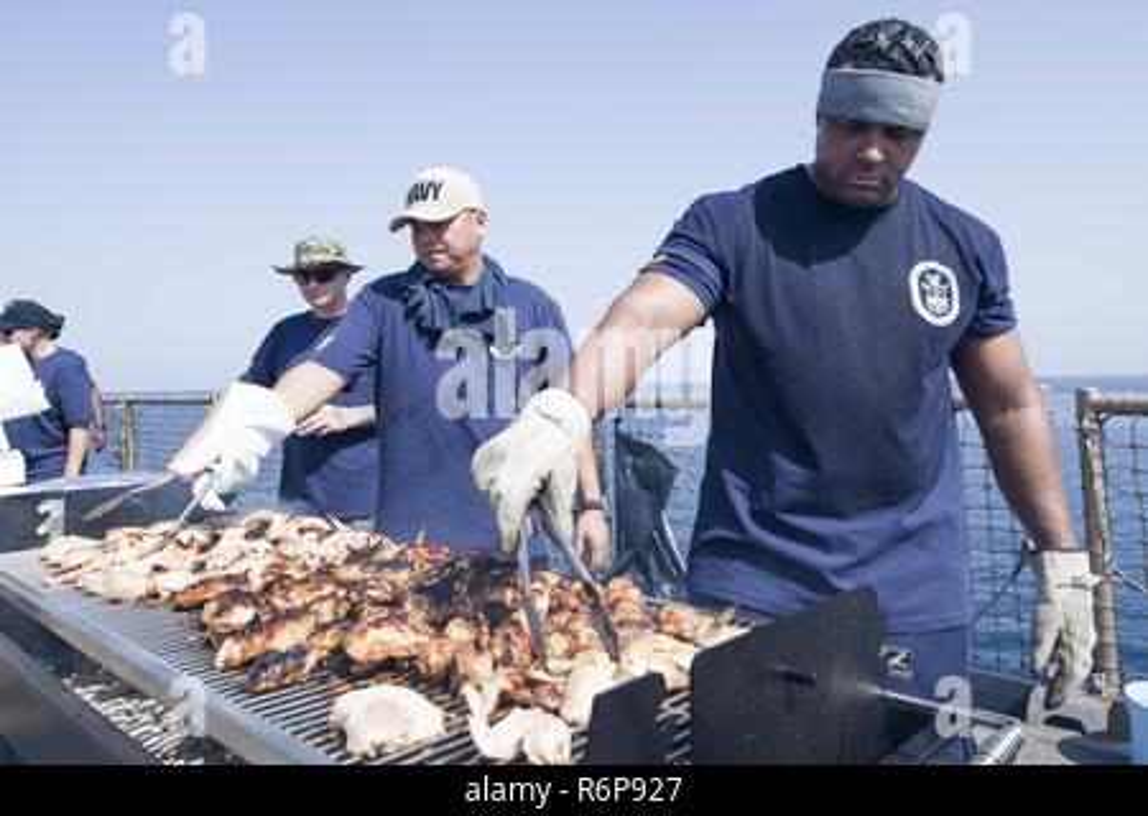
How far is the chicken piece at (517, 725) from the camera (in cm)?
189.2
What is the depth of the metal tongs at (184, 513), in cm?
337.1
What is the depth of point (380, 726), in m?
1.979
